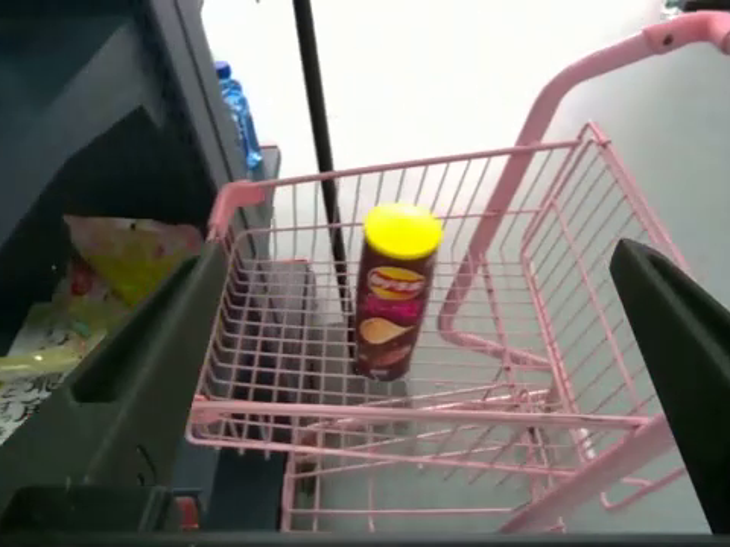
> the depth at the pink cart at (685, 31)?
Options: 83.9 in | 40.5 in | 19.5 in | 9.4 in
19.5 in
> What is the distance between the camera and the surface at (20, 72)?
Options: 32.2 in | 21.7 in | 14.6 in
14.6 in
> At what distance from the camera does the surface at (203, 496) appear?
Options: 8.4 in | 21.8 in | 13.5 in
21.8 in
